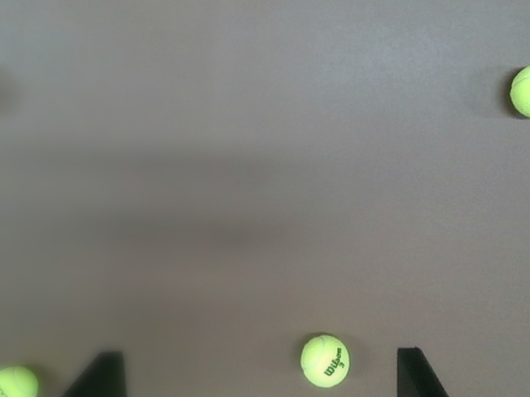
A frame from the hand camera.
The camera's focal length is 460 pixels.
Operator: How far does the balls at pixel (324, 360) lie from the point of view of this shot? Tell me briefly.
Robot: 62.6 centimetres or so.
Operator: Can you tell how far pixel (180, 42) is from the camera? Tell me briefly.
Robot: About 59.9 centimetres from the camera.
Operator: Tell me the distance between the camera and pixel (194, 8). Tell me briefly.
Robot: Depth: 58.8 centimetres.
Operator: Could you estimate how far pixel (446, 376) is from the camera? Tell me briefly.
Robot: Close to 66.7 centimetres.
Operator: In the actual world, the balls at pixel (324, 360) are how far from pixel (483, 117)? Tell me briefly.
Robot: 38.5 centimetres
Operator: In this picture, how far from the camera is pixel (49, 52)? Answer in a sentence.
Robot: The camera is 61.9 centimetres from pixel (49, 52).
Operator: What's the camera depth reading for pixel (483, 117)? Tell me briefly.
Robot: Depth: 58.2 centimetres.
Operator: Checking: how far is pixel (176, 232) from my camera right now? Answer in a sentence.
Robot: I'd estimate 65.7 centimetres.
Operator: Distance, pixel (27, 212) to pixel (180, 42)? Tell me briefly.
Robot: ~32.3 centimetres
